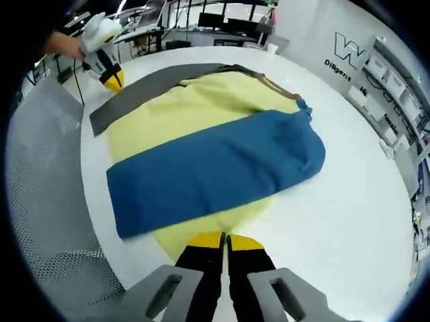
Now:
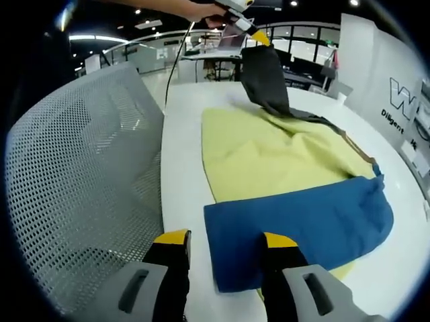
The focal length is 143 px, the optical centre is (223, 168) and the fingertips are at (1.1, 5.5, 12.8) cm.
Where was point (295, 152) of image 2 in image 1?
[188, 101]
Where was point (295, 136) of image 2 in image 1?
[186, 87]
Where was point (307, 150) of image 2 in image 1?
[202, 97]
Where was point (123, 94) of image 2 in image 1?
[52, 104]
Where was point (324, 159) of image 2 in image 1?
[222, 101]
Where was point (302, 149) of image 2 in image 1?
[196, 97]
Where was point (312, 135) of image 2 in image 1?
[206, 81]
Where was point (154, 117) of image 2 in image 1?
[78, 111]
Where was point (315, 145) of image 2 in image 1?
[207, 90]
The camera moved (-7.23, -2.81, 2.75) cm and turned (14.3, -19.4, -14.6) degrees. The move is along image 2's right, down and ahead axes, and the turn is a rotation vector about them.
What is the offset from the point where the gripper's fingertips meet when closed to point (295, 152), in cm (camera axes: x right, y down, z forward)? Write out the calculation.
In image 1: (188, 101)
Lens distortion: too large to triangulate
Estimated depth ~ 20.0 cm
Right of the camera ~ 11.3 cm
Down from the camera ~ -2.4 cm
Offset = (right, down, depth) - fingertips = (11.3, -2.4, 20.0) - (1.1, 5.5, 12.8) = (10.2, -7.9, 7.2) cm
Would the fingertips close on that exact spot? no
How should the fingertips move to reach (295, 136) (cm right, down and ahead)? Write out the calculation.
In image 1: (186, 87)
Lens distortion: too large to triangulate
Estimated depth ~ 20.9 cm
Right of the camera ~ 11.9 cm
Down from the camera ~ -5.2 cm
Offset = (right, down, depth) - fingertips = (11.9, -5.2, 20.9) - (1.1, 5.5, 12.8) = (10.8, -10.7, 8.1) cm
Would the fingertips close on that exact spot? no
